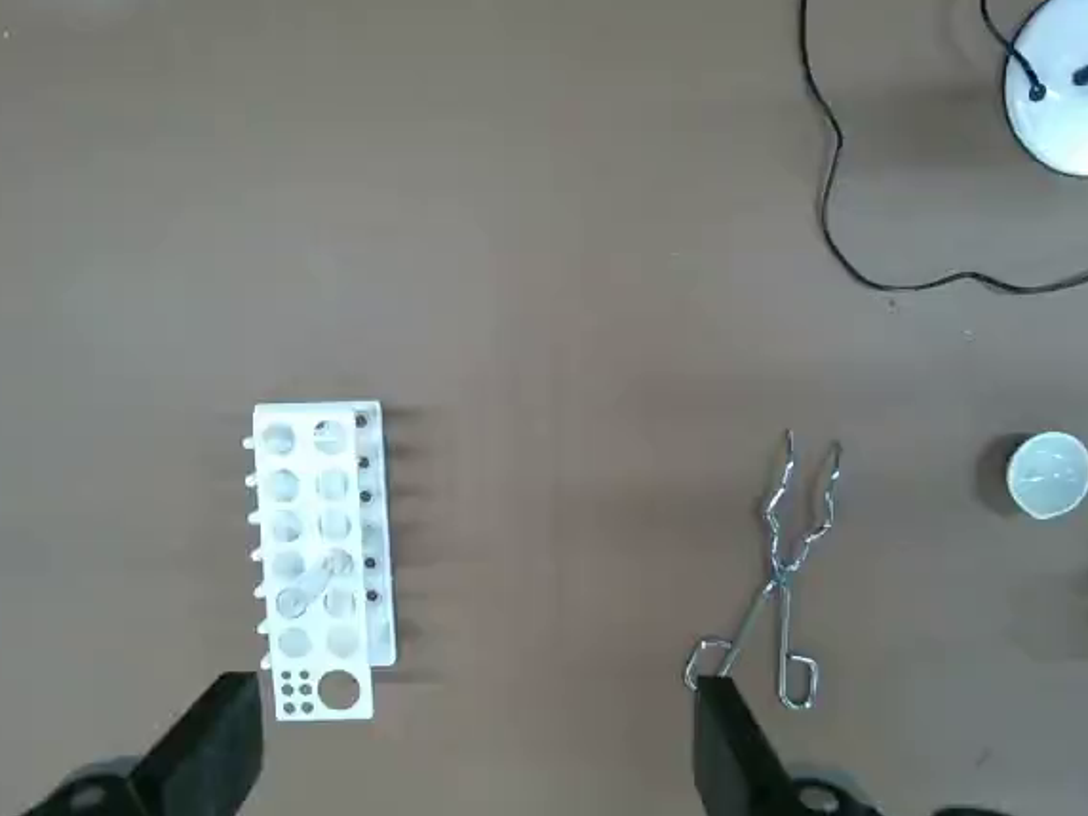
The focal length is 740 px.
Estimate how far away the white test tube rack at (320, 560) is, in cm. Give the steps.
Real size ≈ 22.4 cm
Opposite edges: (312, 404), (332, 719)
Apparent size = √((332 − 312)² + (719 − 404)²) = 316 px
Distance = focal length × real size / apparent size = 740 × 22.4 / 316 = 52.5 cm
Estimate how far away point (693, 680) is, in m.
0.619
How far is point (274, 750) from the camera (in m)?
0.633
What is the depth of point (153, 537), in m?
0.608
